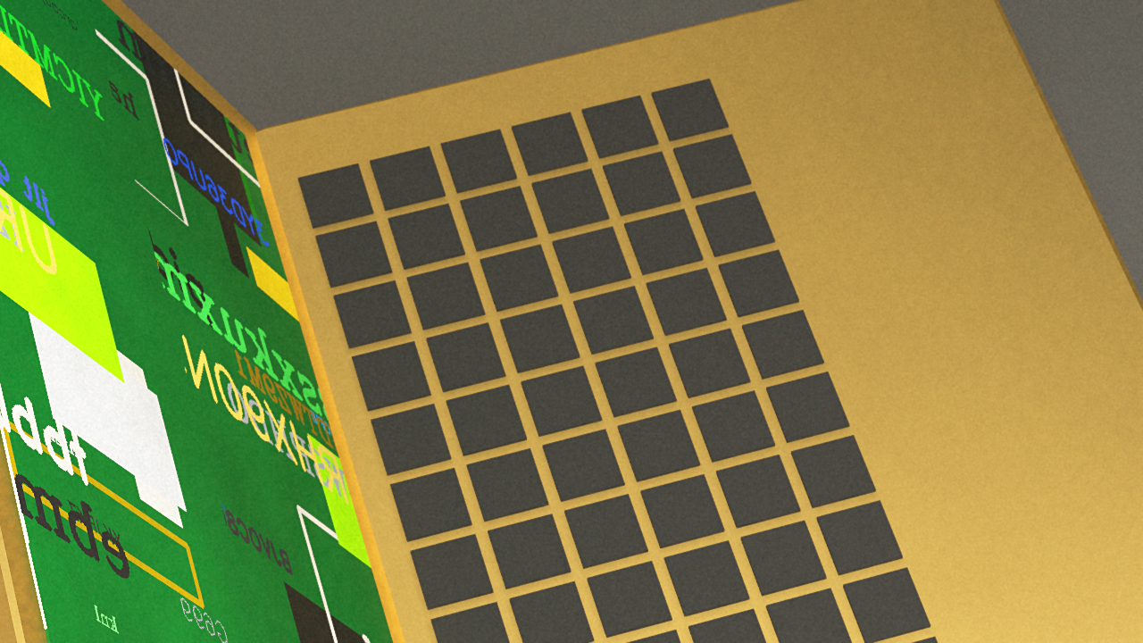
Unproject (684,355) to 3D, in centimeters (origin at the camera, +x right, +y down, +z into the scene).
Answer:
(2.8, 0.8, 74.0)

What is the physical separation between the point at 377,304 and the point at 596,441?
0.068 m

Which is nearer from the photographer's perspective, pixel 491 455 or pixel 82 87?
pixel 82 87

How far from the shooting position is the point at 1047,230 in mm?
761

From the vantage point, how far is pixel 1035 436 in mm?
728

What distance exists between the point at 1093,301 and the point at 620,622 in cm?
14.9

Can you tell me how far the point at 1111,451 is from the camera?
72.5cm

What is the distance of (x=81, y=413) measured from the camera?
1.903 ft

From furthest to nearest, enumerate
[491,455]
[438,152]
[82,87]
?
[438,152], [491,455], [82,87]

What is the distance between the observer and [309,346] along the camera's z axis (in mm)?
738

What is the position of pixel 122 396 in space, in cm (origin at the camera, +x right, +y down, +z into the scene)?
(-9.0, 1.5, 60.5)

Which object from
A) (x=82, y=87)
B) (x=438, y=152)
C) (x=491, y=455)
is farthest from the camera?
(x=438, y=152)

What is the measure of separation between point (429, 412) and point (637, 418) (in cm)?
5.1

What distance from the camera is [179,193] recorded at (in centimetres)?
69.9

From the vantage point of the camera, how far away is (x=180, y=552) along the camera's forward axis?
0.594 metres

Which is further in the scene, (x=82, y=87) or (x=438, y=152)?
(x=438, y=152)

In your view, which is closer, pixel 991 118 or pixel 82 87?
pixel 82 87

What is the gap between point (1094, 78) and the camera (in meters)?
0.803

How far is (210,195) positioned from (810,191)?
0.156 m

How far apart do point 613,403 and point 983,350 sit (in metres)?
0.093

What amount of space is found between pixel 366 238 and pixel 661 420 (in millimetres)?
92

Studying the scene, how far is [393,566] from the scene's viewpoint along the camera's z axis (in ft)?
2.330

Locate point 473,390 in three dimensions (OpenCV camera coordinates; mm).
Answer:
(-24, 17, 737)
